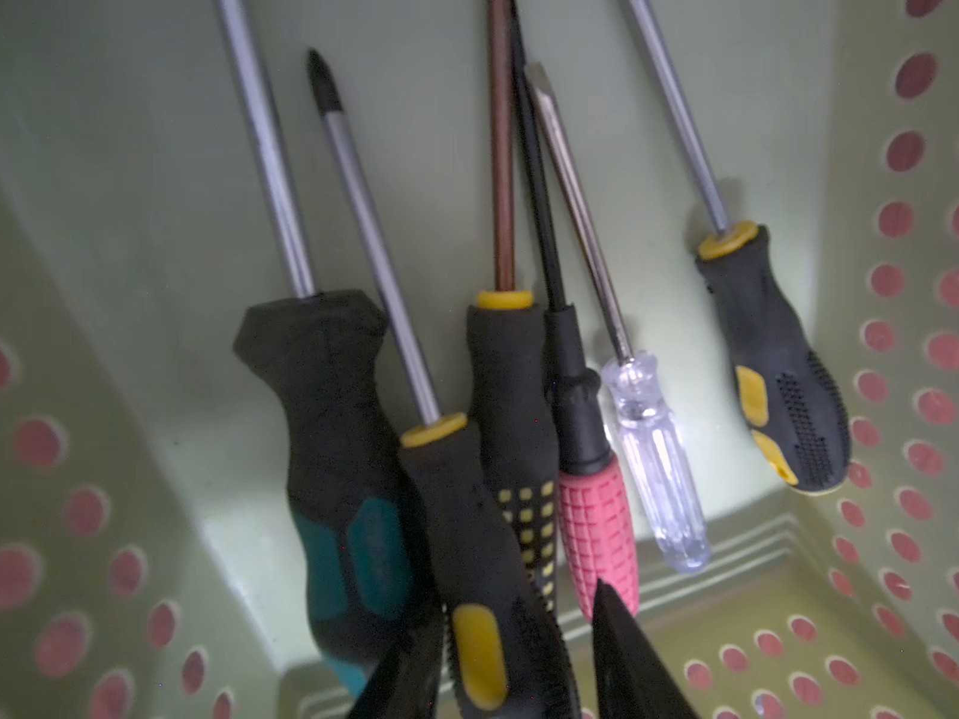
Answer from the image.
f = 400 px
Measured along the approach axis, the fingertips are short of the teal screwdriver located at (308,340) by 0.4 in.
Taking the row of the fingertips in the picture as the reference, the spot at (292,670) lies below it.
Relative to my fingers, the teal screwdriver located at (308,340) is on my left.
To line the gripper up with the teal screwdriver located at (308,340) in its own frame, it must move 2.2 in up.
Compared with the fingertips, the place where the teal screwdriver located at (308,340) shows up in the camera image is higher.
